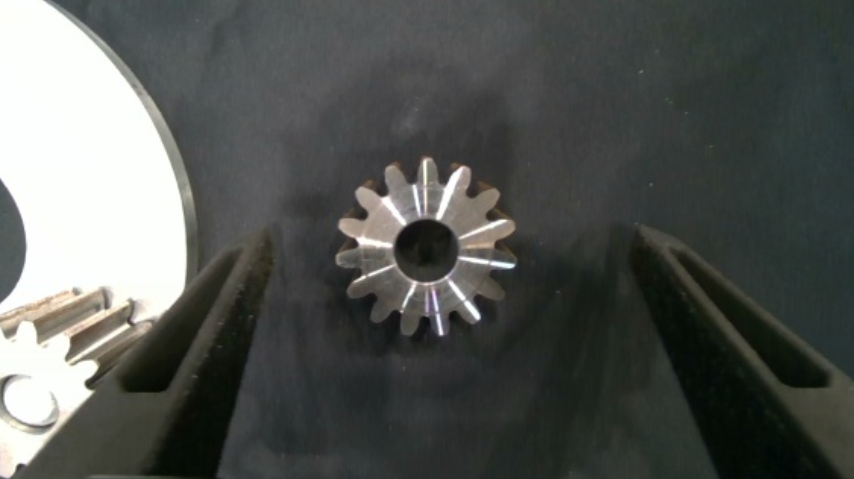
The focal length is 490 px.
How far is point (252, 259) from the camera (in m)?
0.111
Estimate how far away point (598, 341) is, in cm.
14.4
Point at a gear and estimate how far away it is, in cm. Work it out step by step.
Location: (423, 253)
Edge pixels: (426, 158), (426, 317)
Span in pixels = 317 - 158 = 159 px
Physical span ≈ 3.7 cm
Depth = focal length · physical span / span in pixels = 490 · 3.7 / 159 = 11.4 cm
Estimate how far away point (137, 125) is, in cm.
12.7
